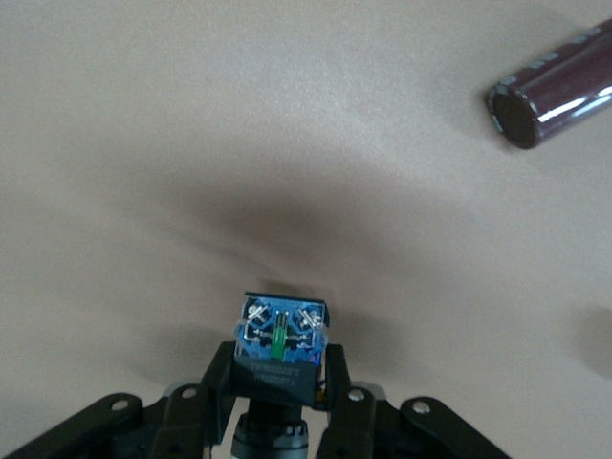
Prompt: Work out how far the surface at x=252, y=200 is from the camera's viewpoint.
Response: 17.1 cm

Prompt: Please report the distance between the lens and the cylinder at x=550, y=96.
Response: 13.3 cm

Prompt: Which is at a greater distance from the camera, the surface at x=465, y=46 or the surface at x=532, y=368?
Response: the surface at x=532, y=368

Prompt: is the surface at x=438, y=410 behind the surface at x=283, y=270 depth-wise
Response: no

Prompt: Could you estimate how far the surface at x=465, y=272 is from the camera?
Response: 17.4 cm

Prompt: What's the distance from my viewpoint to the surface at x=512, y=404?
Response: 18.8 cm

